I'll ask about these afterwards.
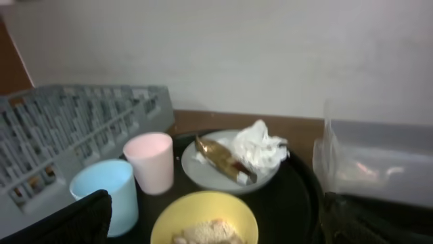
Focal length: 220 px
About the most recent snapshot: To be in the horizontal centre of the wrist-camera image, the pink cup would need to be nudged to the right.
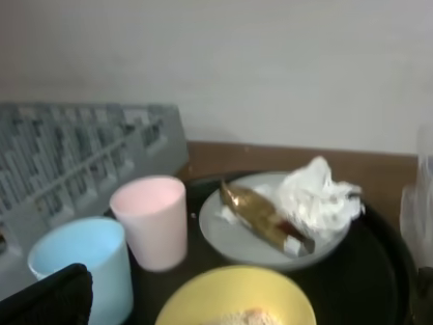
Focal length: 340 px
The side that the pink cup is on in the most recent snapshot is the left.
